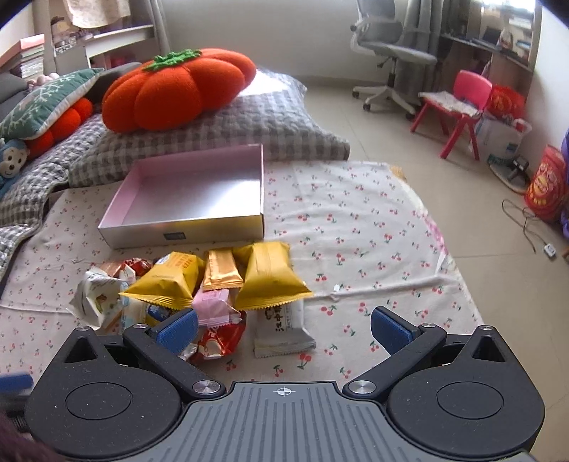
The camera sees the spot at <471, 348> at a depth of 6.5 centimetres.
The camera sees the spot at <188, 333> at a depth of 11.2 centimetres.
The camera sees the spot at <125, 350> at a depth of 7.6 centimetres.
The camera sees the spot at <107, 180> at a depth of 44.7 centimetres.
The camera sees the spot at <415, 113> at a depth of 142.4 centimetres.
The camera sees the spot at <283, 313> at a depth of 26.1 centimetres.
